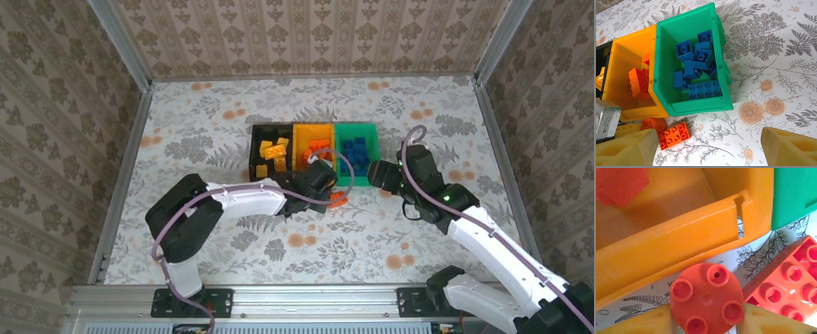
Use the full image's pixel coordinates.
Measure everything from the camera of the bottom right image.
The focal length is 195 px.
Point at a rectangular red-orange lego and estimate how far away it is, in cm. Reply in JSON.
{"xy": [796, 279], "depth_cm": 10.3}
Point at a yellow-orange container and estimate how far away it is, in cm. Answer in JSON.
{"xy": [657, 247], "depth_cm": 8.0}
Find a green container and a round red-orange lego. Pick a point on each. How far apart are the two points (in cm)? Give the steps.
Green container: pixel (791, 182), depth: about 7.9 cm
Round red-orange lego: pixel (707, 300), depth: about 8.1 cm
Difference in the image plane: about 6.0 cm
Depth difference = 8.1 - 7.9 = 0.2 cm
Straight-line distance = sqrt(difference in the image plane^2 + depth difference^2) = sqrt(6.0^2 + 0.2^2) = 6.0 cm
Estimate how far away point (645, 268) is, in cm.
8.3
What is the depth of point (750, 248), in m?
0.12
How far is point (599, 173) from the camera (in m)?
0.07
